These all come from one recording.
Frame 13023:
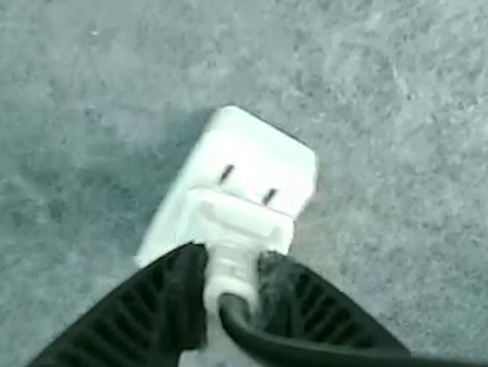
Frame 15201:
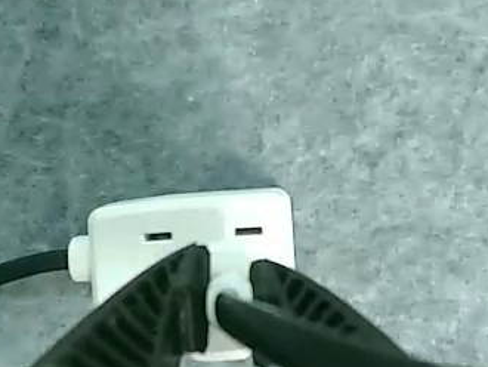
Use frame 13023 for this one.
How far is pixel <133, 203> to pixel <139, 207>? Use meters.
0.002 m

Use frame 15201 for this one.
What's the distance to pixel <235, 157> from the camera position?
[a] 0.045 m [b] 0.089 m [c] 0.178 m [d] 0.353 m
c

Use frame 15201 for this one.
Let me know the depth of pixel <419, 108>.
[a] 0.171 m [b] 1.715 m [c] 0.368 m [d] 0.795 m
a

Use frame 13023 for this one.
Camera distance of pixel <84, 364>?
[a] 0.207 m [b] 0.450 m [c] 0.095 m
c

